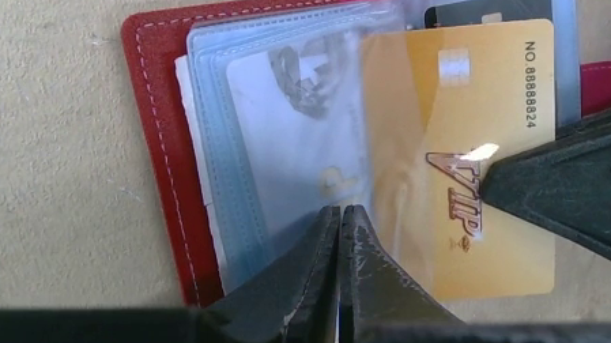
### Starting at the middle of the photo, does the path to the gold card near [459, 97] head towards or away from the left border?
away from

### If someone wants the gripper to back off from the black credit card near [528, 4], which way, right or left, should they move it in the camera's view?
left

